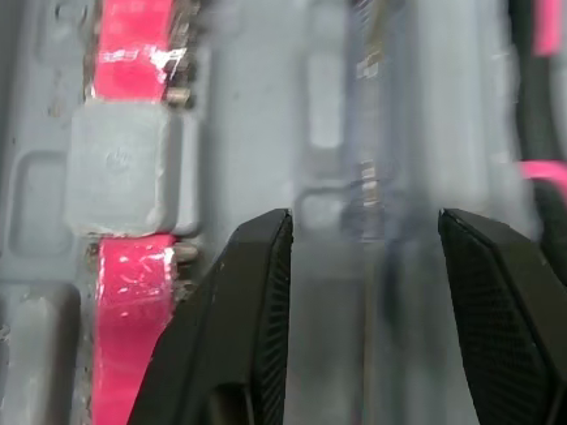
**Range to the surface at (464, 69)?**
118 millimeters

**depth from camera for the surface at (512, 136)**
118 millimeters

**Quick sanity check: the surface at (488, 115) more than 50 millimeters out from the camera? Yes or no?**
Yes

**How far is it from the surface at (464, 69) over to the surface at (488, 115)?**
12 millimeters

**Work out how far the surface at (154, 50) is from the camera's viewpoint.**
121 millimeters

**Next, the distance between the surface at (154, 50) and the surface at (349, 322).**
79 millimeters

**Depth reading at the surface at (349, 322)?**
121 millimeters

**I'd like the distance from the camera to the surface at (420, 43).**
119 millimeters

